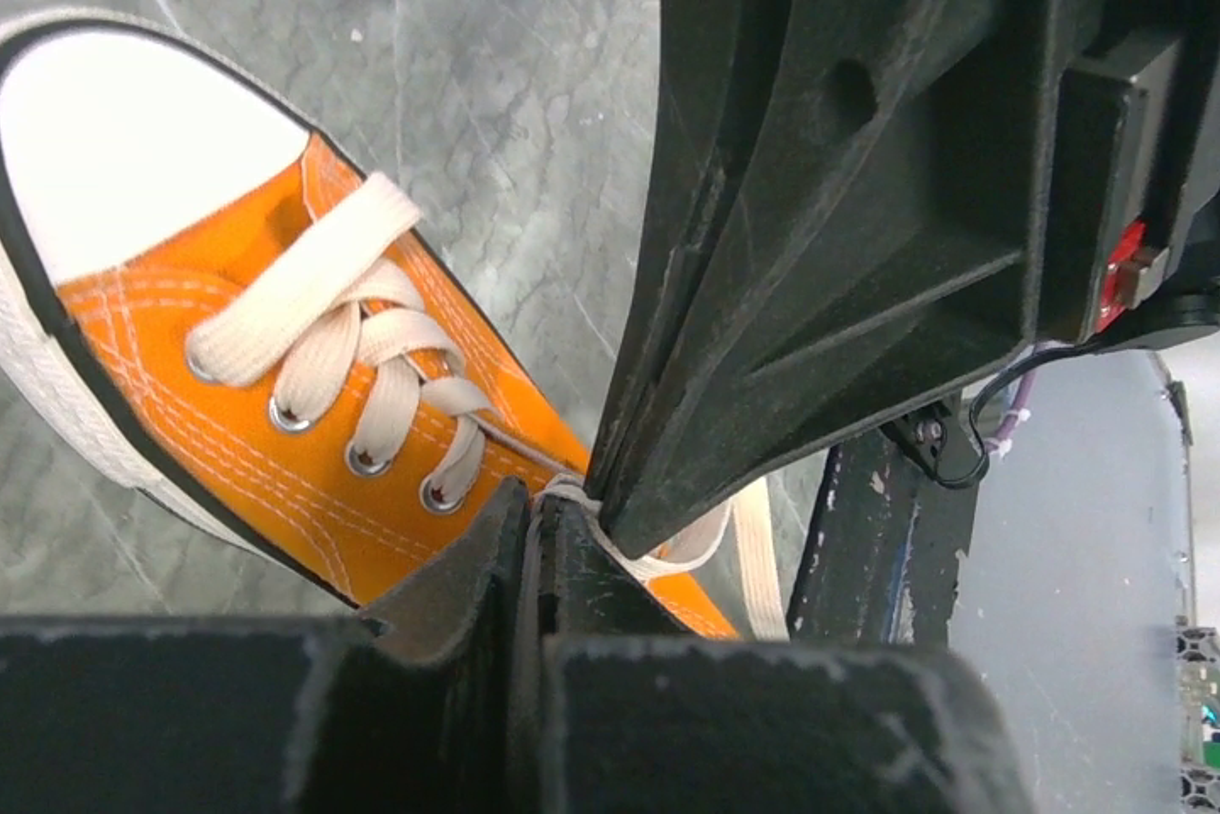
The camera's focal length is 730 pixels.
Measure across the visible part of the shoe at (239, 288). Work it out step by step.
Real size ≈ 8.3 cm
Edge pixels: (78, 451), (358, 170)
Size in the image = √((358 - 78)² + (451 - 170)²) = 397 px
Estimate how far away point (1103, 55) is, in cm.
9.0
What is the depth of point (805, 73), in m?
0.090
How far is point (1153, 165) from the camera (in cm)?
10.1
